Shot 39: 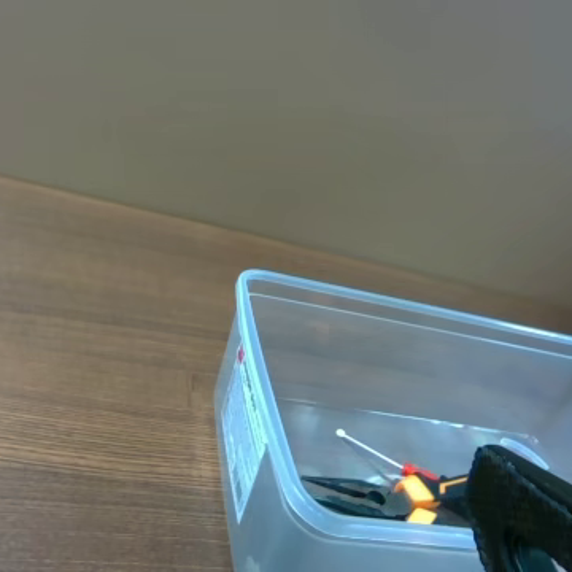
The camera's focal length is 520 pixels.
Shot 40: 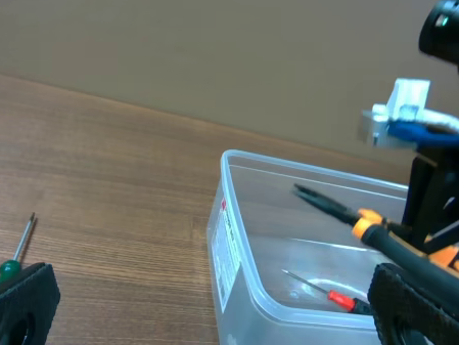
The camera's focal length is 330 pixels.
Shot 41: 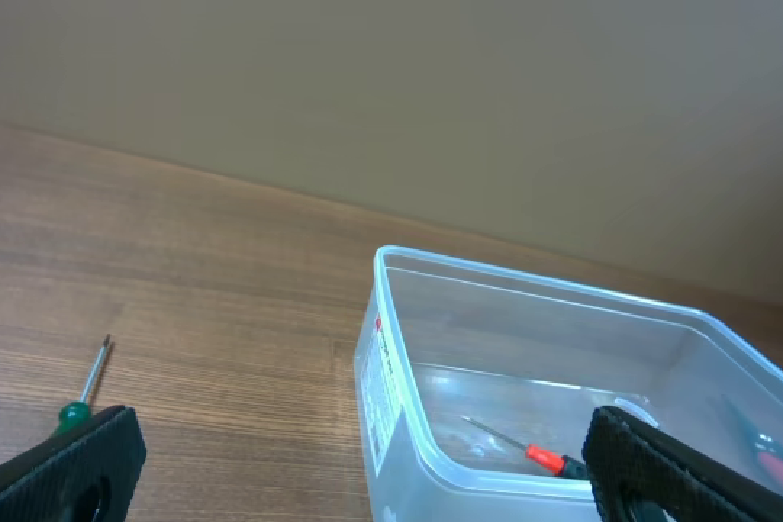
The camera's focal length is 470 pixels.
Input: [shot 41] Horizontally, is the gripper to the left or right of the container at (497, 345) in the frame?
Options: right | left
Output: left
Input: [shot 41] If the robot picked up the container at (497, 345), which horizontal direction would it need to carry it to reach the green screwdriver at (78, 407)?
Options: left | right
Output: left
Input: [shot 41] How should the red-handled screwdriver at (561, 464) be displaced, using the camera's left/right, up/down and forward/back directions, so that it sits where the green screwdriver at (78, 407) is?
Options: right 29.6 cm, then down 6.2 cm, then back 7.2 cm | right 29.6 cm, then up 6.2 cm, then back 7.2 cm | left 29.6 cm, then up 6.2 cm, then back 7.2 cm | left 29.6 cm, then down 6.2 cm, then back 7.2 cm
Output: left 29.6 cm, then up 6.2 cm, then back 7.2 cm
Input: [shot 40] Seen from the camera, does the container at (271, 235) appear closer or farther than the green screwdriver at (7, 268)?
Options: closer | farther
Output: farther
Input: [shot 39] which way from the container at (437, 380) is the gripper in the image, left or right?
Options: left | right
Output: left
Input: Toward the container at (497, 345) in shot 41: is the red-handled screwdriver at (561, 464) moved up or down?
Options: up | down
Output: up
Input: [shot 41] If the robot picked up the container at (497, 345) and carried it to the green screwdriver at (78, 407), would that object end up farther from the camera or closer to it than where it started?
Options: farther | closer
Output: closer
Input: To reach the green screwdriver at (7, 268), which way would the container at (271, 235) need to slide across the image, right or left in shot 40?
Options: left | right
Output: left
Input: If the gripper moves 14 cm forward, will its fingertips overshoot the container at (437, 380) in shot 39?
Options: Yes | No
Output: No
